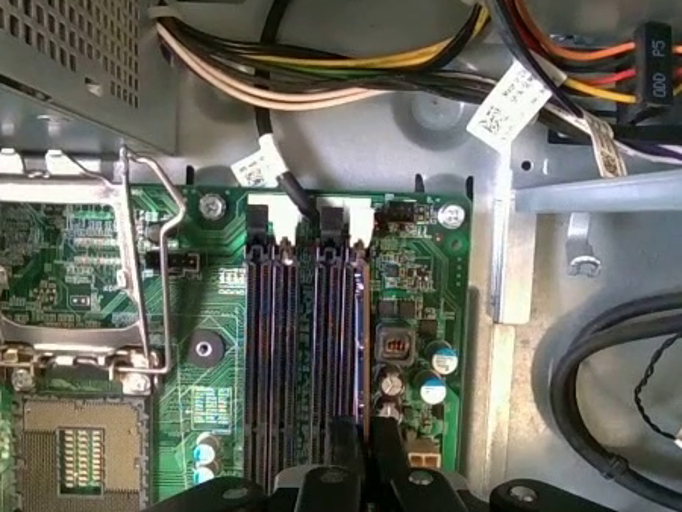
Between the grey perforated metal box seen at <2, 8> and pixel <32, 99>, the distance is 1.5 centimeters.
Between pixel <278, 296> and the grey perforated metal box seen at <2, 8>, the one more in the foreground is the grey perforated metal box seen at <2, 8>.
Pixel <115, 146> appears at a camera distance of 14.7 centimeters.
